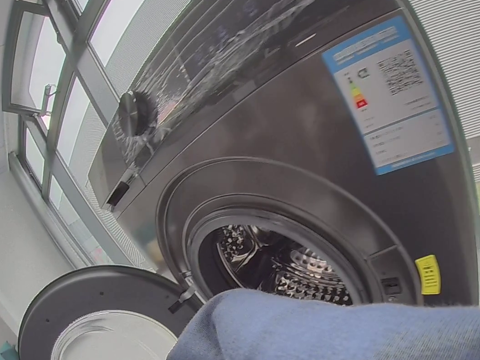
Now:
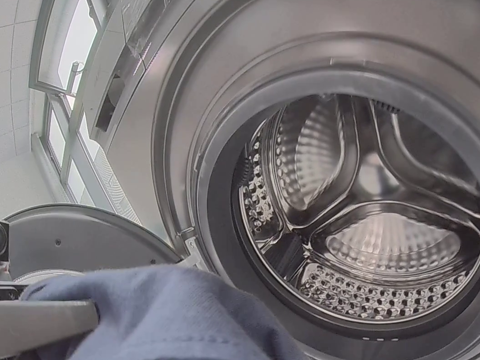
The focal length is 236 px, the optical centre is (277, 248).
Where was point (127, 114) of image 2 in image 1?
[133, 204]
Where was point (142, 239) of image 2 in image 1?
[158, 283]
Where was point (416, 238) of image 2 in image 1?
hidden
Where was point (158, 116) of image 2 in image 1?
[158, 212]
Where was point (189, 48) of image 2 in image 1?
[174, 182]
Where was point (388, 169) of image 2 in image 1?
hidden
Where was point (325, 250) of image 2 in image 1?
[290, 261]
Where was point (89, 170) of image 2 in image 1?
[72, 187]
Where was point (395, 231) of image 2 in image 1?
hidden
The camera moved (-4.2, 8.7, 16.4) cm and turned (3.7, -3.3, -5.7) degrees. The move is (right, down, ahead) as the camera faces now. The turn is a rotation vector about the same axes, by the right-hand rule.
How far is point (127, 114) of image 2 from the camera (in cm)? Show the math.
Same point in image 1: (133, 204)
Lens distortion: too large to triangulate
Depth by eye ≈ 23.8 cm
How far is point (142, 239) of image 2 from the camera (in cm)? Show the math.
Same point in image 1: (158, 283)
Lens distortion: too large to triangulate
Depth by eye ≈ 28.4 cm
